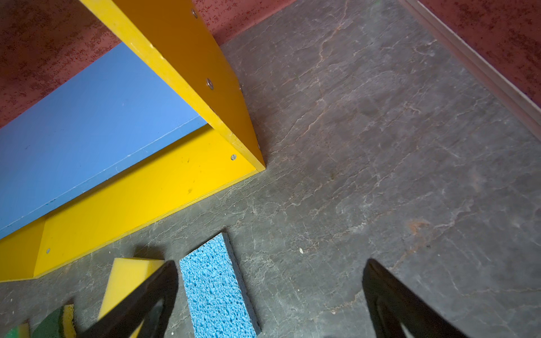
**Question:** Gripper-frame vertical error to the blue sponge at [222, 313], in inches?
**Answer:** The TCP, moving up or down in the gripper's own frame to center on the blue sponge at [222, 313], needs to go 6.6 in down.

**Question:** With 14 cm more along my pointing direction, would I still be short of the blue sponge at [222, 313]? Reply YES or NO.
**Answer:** NO

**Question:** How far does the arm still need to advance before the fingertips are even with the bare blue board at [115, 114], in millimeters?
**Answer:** It's 150 mm.

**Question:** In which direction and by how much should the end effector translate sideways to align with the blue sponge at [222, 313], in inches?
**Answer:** I'd say 2.2 in to the left.

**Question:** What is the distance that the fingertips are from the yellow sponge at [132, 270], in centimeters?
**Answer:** Estimated at 28.2 cm.

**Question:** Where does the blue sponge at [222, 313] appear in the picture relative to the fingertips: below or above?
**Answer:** In the picture, the blue sponge at [222, 313] is below the fingertips.

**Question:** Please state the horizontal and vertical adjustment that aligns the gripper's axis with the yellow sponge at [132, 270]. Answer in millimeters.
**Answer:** Move 197 mm to the left and 163 mm down.

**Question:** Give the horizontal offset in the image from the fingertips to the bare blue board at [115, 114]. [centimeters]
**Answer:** Around 17.1 cm to the left.

